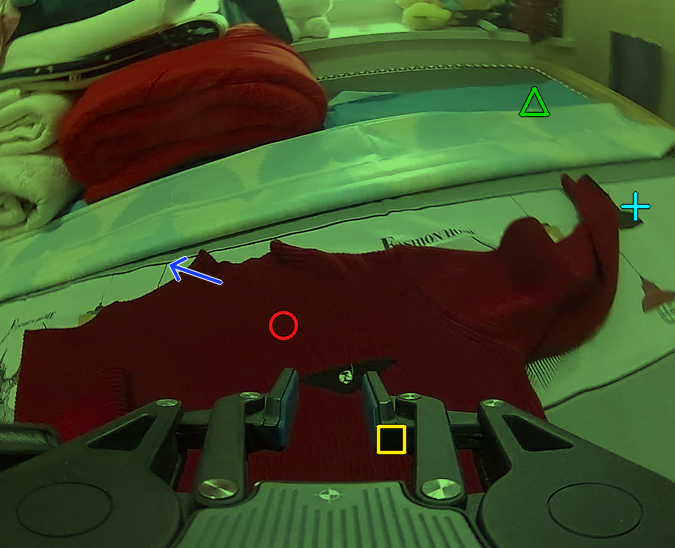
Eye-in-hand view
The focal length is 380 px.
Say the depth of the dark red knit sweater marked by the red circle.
That's 36.1 cm.
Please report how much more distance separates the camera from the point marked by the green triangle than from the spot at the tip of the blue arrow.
My estimate is 30.8 cm.
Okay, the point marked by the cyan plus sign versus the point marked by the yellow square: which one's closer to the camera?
The point marked by the yellow square is closest.
